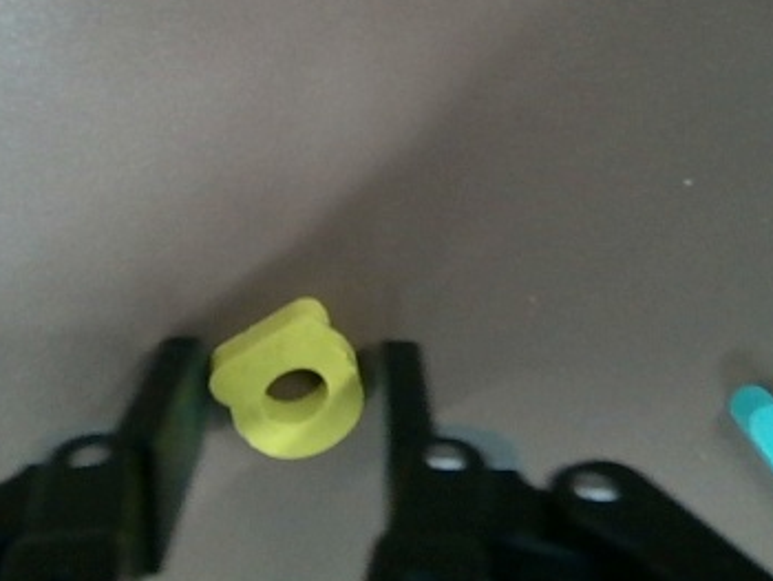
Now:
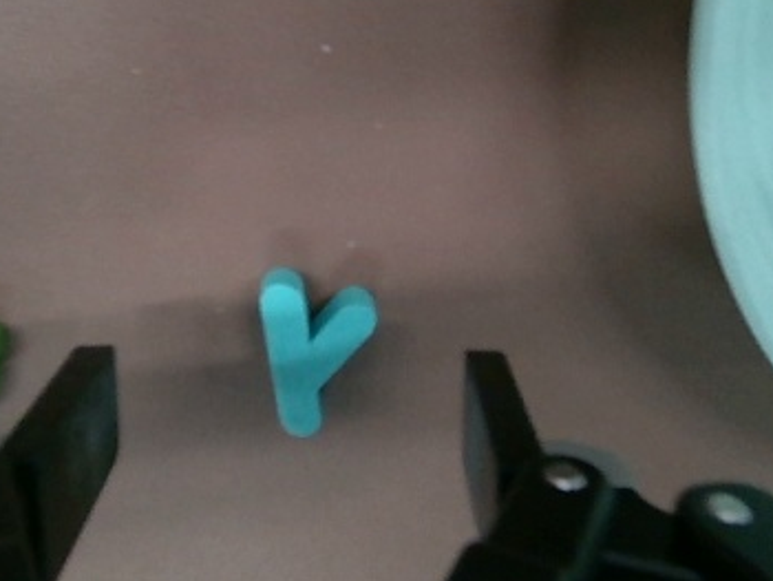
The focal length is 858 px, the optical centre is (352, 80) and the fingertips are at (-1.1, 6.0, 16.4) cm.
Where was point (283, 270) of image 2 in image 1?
[746, 388]
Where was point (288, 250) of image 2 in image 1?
[738, 366]
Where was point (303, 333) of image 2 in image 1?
out of view
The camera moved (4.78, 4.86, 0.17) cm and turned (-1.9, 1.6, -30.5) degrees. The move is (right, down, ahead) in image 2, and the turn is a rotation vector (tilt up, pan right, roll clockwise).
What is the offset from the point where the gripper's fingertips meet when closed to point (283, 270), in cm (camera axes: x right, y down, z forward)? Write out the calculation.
In image 1: (746, 388)
Lens distortion: small
Corrected for the turn = (746, 388) rotated by (1.9, -1.6, 30.5) degrees = (516, 501)
Disparity in x = 516 - 283 = 233 px
Pixels from centre = 516 - 352 = 164 px
Depth = (focal length * move right - pixels from centre * move ahead) / disparity = (858 * 4.78 - 164 * 0.17) / 233 = (4101.24 - 27.88) / 233 = 4073.36 / 233 = 17.5 cm
Right of the camera = (x - centre x) * depth / focal length = (283 - 352) * 17.5 / 858 = -1.4 cm
Down from the camera = (y - centre y) * depth / focal length = (270 - 80) * 17.5 / 858 = 3.9 cm
From the fingertips = (right, down, depth) - fingertips = (-1.4, 3.9, 17.5) - (-1.1, 6.0, 16.4) = (-0.3, -2.1, 1.1) cm
Would the fingertips close on that exact spot? no
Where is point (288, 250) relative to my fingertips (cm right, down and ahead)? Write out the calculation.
In image 1: (738, 366)
Lens distortion: small
Corrected for the turn = (738, 366) rotated by (1.9, -1.6, 30.5) degrees = (520, 479)
Disparity in x = 520 - 288 = 232 px
Pixels from centre = 520 - 352 = 168 px
Depth = (focal length * move right - pixels from centre * move ahead) / disparity = (858 * 4.78 - 168 * 0.17) / 232 = (4101.24 - 28.56) / 232 = 4072.68 / 232 = 17.6 cm
Right of the camera = (x - centre x) * depth / focal length = (288 - 352) * 17.6 / 858 = -1.3 cm
Down from the camera = (y - centre y) * depth / focal length = (250 - 80) * 17.6 / 858 = 3.5 cm
From the fingertips = (right, down, depth) - fingertips = (-1.3, 3.5, 17.6) - (-1.1, 6.0, 16.4) = (-0.2, -2.5, 1.2) cm
Would the fingertips close on that exact spot? no
